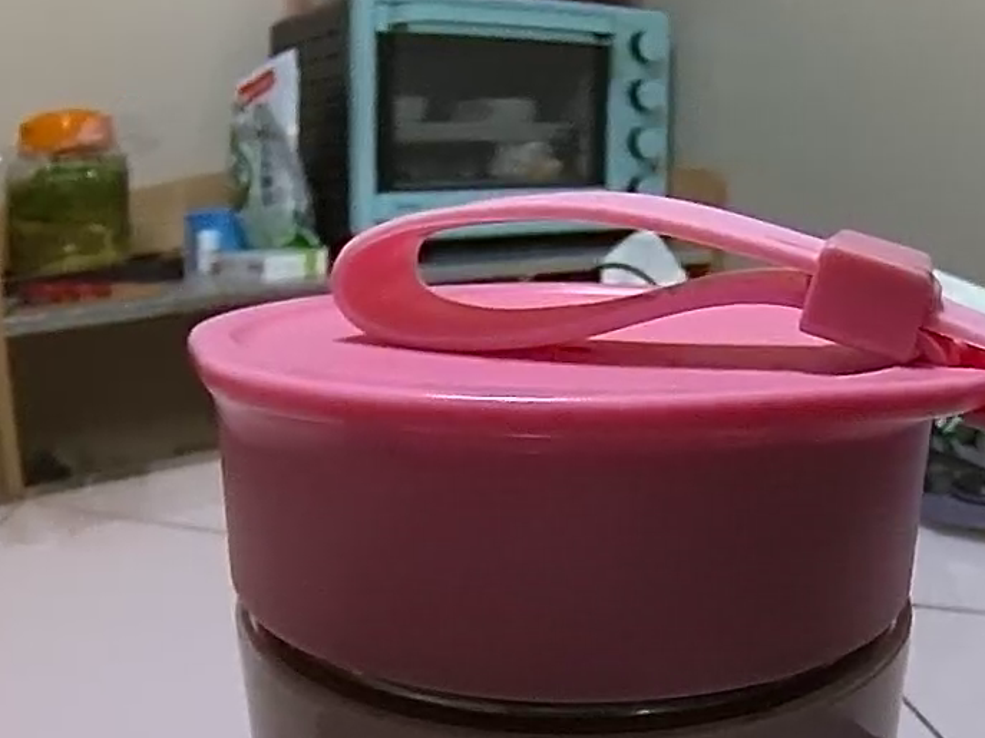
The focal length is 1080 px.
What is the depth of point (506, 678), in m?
0.095
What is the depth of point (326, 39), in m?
1.104
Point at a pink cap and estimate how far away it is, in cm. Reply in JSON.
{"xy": [551, 496], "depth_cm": 8.5}
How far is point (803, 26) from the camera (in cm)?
113.7
